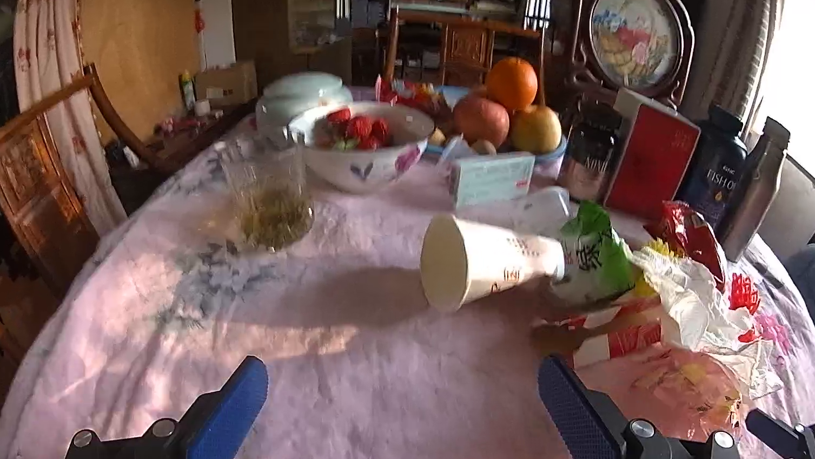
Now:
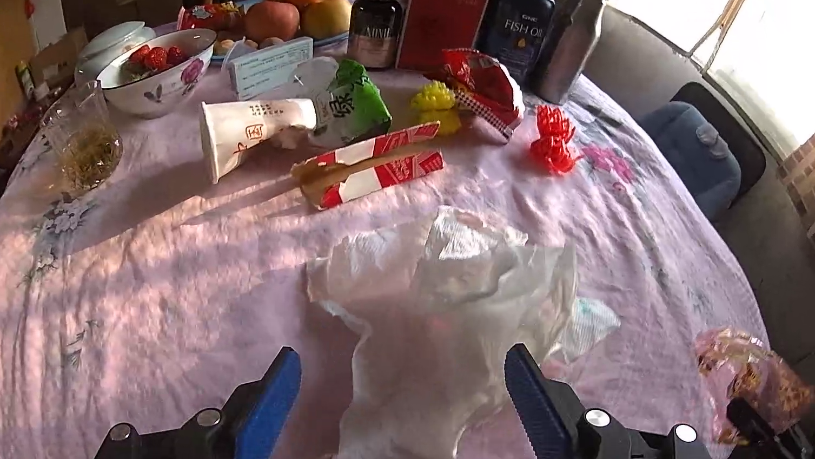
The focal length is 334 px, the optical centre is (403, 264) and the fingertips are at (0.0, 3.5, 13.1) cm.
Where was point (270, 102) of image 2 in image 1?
[525, 238]
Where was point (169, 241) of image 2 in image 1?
[372, 362]
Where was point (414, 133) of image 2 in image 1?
[649, 302]
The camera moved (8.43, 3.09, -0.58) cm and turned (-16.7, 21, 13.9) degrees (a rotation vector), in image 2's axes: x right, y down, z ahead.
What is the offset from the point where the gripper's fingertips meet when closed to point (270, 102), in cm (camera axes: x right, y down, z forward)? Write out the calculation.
Same point in image 1: (525, 238)
Lens distortion: too large to triangulate
Estimated depth ~ 20.4 cm
Right of the camera ~ -9.5 cm
Down from the camera ~ -11.5 cm
From the fingertips = (right, down, depth) - fingertips = (-9.5, -11.5, 20.4) - (0.0, 3.5, 13.1) = (-9.5, -15.0, 7.3) cm
Would closing now pinch that exact spot? no
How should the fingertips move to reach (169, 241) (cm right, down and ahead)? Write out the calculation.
Same point in image 1: (372, 362)
Lens distortion: too large to triangulate
Estimated depth ~ 19.2 cm
Right of the camera ~ -16.5 cm
Down from the camera ~ -1.6 cm
From the fingertips = (right, down, depth) - fingertips = (-16.5, -1.6, 19.2) - (0.0, 3.5, 13.1) = (-16.5, -5.1, 6.1) cm
Would closing now pinch that exact spot? no
